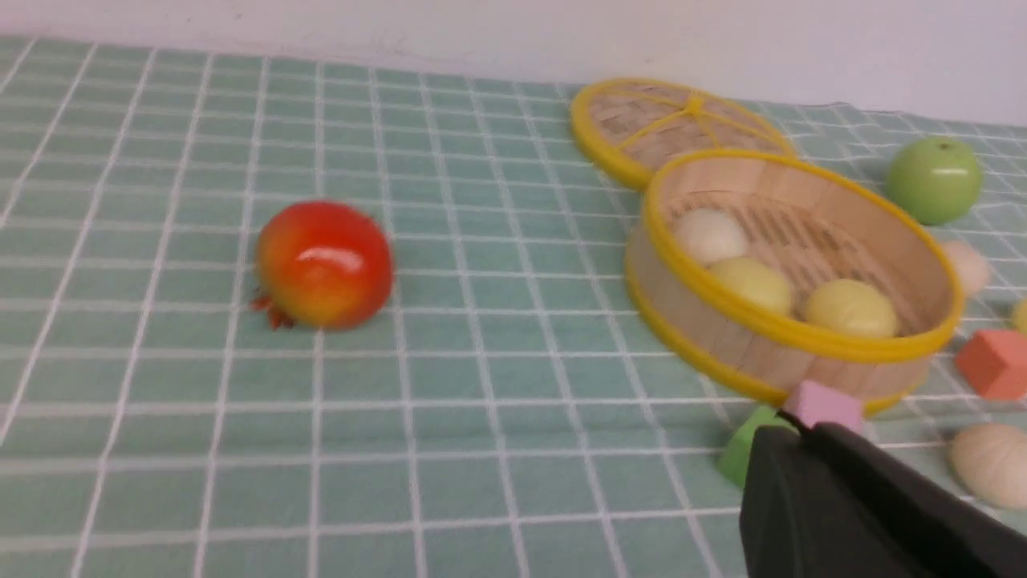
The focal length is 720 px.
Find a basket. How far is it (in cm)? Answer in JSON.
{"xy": [829, 234], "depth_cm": 58.5}
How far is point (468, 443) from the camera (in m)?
0.398
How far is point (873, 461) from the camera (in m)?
0.102
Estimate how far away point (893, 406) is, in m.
0.485
